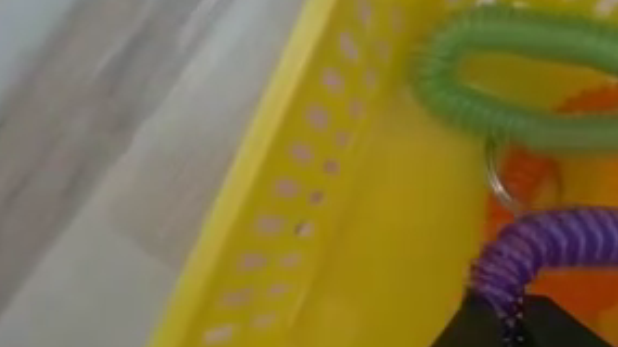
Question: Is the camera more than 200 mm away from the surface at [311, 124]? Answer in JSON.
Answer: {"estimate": false}

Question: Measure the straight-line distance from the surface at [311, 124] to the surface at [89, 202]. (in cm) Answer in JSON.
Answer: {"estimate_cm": 6.9}

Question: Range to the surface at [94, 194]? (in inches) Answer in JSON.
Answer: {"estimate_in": 6.8}

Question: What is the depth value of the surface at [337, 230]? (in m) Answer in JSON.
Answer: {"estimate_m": 0.165}

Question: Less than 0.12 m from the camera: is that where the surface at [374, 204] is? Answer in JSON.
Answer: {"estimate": false}

